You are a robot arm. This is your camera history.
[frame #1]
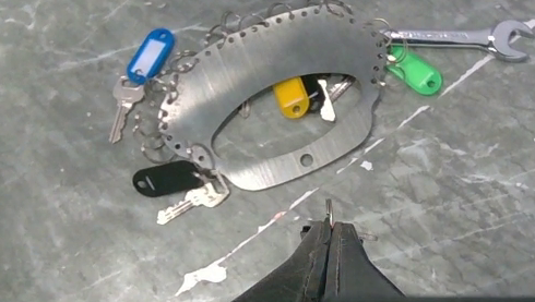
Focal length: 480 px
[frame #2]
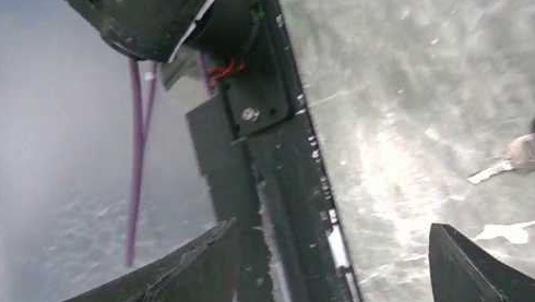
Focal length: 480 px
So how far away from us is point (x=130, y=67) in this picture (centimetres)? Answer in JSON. {"result_cm": 50.4}
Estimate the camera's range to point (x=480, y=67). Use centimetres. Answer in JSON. {"result_cm": 32.5}
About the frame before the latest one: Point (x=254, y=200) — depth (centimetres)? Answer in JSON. {"result_cm": 33.4}
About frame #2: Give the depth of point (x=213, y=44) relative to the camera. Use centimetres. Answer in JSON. {"result_cm": 41.3}
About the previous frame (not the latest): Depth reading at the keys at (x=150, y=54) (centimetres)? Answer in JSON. {"result_cm": 38.1}
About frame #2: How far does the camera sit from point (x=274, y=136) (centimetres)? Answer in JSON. {"result_cm": 42.5}
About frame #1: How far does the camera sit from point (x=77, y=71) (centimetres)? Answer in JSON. {"result_cm": 39.3}
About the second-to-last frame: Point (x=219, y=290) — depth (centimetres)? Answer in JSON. {"result_cm": 32.0}
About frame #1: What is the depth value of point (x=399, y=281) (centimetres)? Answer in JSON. {"result_cm": 29.7}
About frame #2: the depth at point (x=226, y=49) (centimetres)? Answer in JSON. {"result_cm": 42.5}
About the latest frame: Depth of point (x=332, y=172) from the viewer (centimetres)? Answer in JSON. {"result_cm": 39.0}
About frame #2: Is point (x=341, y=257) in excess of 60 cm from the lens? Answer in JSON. {"result": false}
